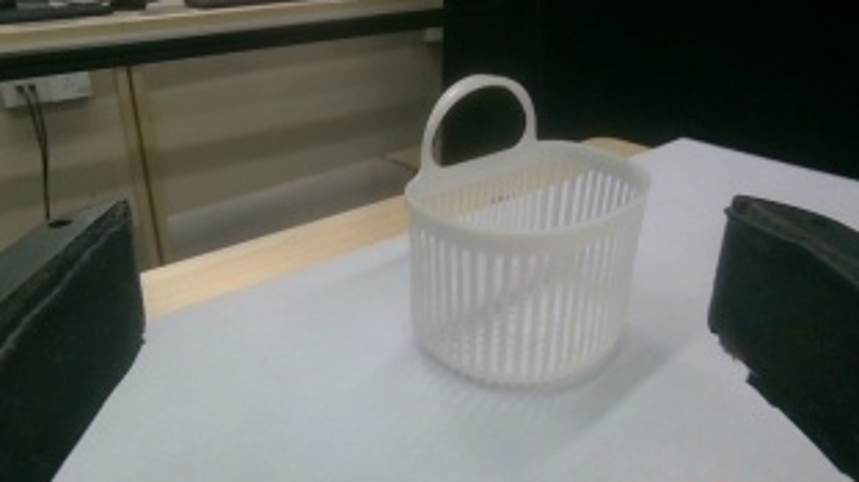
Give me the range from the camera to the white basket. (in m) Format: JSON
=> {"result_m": 0.265}
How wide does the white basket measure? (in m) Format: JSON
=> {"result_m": 0.114}
